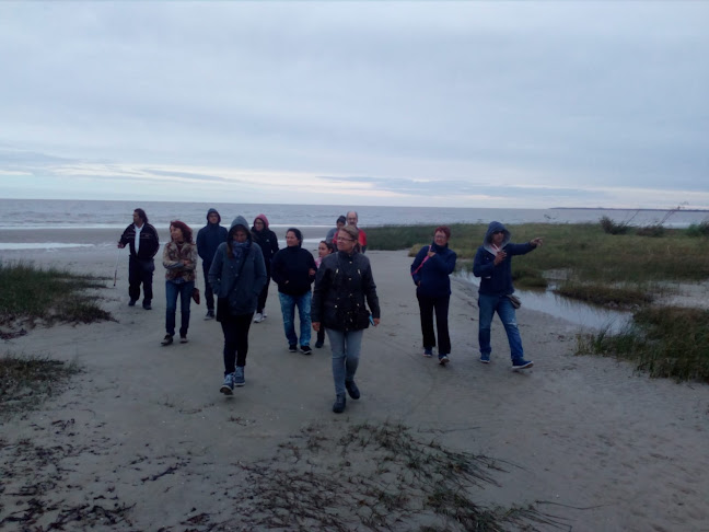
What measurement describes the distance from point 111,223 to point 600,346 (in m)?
50.7

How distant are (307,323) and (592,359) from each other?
13.7ft

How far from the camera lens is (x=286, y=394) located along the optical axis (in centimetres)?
625

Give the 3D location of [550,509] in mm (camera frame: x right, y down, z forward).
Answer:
(1404, 1740, 4055)

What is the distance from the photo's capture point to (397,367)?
7637 mm

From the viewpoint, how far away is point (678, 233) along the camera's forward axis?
110 feet

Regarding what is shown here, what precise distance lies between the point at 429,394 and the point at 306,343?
7.12 ft

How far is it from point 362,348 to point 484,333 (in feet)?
5.95

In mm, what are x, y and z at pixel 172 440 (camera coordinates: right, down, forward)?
(-1533, 1469, 4773)

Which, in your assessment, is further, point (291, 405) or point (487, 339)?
point (487, 339)

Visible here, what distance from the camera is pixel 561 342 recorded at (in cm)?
966

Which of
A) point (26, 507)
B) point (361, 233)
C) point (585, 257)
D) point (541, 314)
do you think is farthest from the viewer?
point (585, 257)

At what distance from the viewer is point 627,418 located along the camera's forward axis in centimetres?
585

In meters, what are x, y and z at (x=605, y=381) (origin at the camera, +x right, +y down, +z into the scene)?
(3.18, 1.46, 7.18)

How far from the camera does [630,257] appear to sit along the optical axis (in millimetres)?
20734

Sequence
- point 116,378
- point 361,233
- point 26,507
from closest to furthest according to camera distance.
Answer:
point 26,507, point 116,378, point 361,233

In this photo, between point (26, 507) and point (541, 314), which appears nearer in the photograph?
point (26, 507)

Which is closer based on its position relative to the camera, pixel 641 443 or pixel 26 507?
pixel 26 507

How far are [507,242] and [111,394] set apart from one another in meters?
5.13

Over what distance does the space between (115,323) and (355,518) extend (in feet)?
22.7

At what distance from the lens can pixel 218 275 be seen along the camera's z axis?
20.7ft

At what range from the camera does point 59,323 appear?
8844mm

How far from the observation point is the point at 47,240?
107 feet
